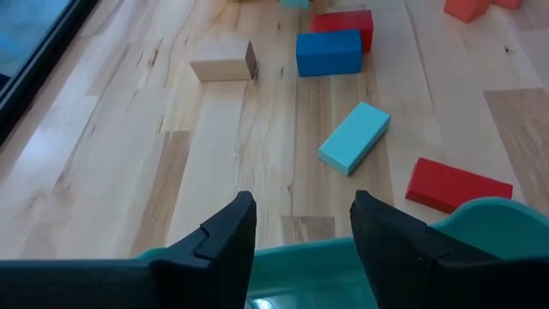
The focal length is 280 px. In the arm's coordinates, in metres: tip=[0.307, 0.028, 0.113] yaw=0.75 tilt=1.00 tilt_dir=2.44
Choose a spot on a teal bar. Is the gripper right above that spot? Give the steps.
Teal bar: pixel (355, 136)
Going straight down, the gripper lands at: (313, 249)
Error right in the image ~ 0.038 m
Error up in the image ~ 0.095 m
Image right, in the arm's axes = (cos(yaw), sin(yaw)) = (cos(0.75), sin(0.75)) = (0.732, 0.682)
Image up, in the arm's axes = (-sin(yaw), cos(yaw)) = (-0.682, 0.732)
Move = error right * image right + error up * image up = 0.038 * (0.732, 0.682) + 0.095 * (-0.682, 0.732) = (-0.037, 0.095) m
Goal = tip + move = (0.307, 0.028) + (-0.037, 0.095) = (0.270, 0.123) m
Length of the move = sqrt((-0.037)**2 + 0.095**2) = 0.102 m
Lined up (within 0.02 m)? 0.102 >= 0.02, so no
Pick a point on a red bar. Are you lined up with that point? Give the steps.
Red bar: pixel (454, 182)
Going straight down, the gripper lands at: (313, 249)
Error right in the image ~ 0.098 m
Error up in the image ~ 0.049 m
Image right, in the arm's axes = (cos(yaw), sin(yaw)) = (cos(0.75), sin(0.75)) = (0.732, 0.682)
Image up, in the arm's axes = (-sin(yaw), cos(yaw)) = (-0.682, 0.732)
Move = error right * image right + error up * image up = 0.098 * (0.732, 0.682) + 0.049 * (-0.682, 0.732) = (0.038, 0.103) m
Goal = tip + move = (0.307, 0.028) + (0.038, 0.103) = (0.345, 0.131) m
Length of the move = sqrt(0.038**2 + 0.103**2) = 0.110 m
Lined up (within 0.02 m)? 0.110 >= 0.02, so no
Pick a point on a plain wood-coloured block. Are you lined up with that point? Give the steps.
Plain wood-coloured block: pixel (222, 63)
Going straight down, the gripper lands at: (313, 249)
Error right in the image ~ -0.077 m
Error up in the image ~ 0.190 m
Image right, in the arm's axes = (cos(yaw), sin(yaw)) = (cos(0.75), sin(0.75)) = (0.732, 0.682)
Image up, in the arm's axes = (-sin(yaw), cos(yaw)) = (-0.682, 0.732)
Move = error right * image right + error up * image up = -0.077 * (0.732, 0.682) + 0.190 * (-0.682, 0.732) = (-0.186, 0.087) m
Goal = tip + move = (0.307, 0.028) + (-0.186, 0.087) = (0.121, 0.115) m
Length of the move = sqrt((-0.186)**2 + 0.087**2) = 0.205 m
Lined up (within 0.02 m)? 0.205 >= 0.02, so no
